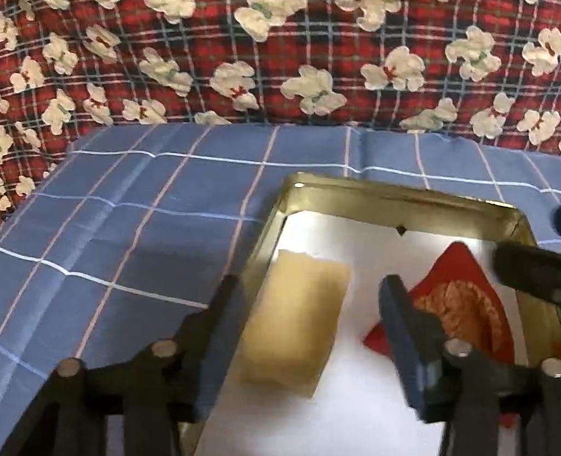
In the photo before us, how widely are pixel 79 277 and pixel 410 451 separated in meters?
0.272

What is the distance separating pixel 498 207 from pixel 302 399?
203mm

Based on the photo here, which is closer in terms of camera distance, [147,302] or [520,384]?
[520,384]

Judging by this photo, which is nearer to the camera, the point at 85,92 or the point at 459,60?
the point at 459,60

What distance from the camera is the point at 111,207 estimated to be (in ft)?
1.024

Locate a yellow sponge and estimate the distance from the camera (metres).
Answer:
[295, 320], 0.157 metres

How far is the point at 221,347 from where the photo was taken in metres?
0.089

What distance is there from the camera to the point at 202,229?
289mm

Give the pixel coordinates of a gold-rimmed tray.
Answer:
(402, 200)

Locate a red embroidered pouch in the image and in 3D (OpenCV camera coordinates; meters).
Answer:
(463, 307), at (0.103, 0.047, 0.168)

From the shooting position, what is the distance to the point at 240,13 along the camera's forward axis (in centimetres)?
30.8

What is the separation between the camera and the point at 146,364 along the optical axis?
0.075 meters

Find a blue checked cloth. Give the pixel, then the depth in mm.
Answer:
[128,219], 298 mm

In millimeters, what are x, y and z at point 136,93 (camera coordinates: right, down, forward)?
(-210, -186, 421)

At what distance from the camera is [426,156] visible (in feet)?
1.199

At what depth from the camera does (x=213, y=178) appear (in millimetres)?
342

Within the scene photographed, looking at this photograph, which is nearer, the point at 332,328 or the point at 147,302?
the point at 332,328

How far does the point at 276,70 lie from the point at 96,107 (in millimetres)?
299

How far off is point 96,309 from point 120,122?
34.3 centimetres

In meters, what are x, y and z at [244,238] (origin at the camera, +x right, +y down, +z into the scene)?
(-0.030, 0.009, 0.281)

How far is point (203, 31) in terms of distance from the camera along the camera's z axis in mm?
327
